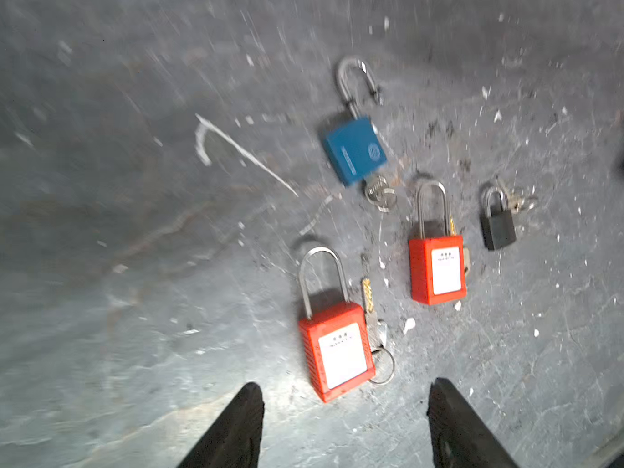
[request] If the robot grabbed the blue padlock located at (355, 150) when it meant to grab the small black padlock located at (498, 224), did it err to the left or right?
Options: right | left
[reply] left
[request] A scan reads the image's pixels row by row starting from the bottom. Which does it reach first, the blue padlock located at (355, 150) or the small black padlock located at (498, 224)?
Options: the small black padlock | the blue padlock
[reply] the small black padlock
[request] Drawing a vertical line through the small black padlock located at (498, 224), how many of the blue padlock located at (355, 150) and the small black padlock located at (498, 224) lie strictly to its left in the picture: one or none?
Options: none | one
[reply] one
